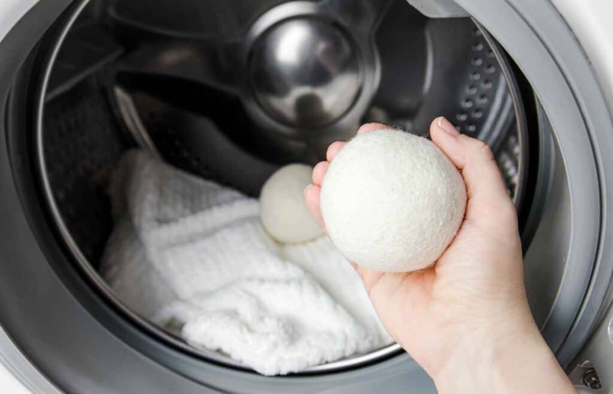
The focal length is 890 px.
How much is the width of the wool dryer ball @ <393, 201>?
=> Approximately 7.0 cm.
